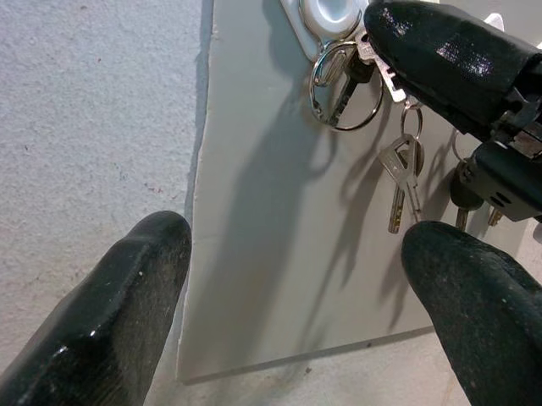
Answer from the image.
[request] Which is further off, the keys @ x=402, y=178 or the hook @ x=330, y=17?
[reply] The keys.
